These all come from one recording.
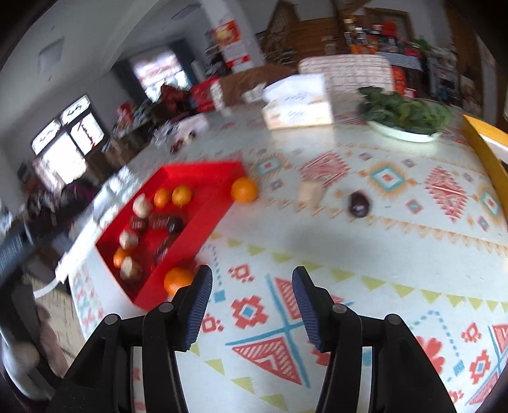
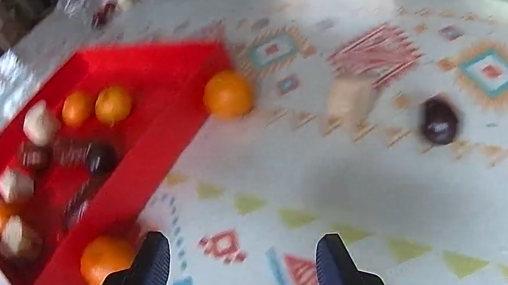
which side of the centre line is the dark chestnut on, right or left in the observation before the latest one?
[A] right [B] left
[A] right
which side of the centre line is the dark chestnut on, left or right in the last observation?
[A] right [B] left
[A] right
